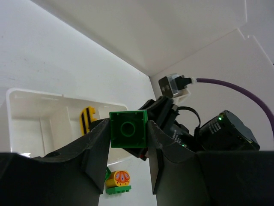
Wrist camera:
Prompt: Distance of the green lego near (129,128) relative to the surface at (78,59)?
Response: I'd say 17.6 in.

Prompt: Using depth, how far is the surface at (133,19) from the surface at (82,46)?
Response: Straight line: 8.6 in.

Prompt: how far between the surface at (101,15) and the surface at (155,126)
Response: It comes to 22.5 in.

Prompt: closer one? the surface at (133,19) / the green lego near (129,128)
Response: Pretty sure it's the green lego near (129,128).

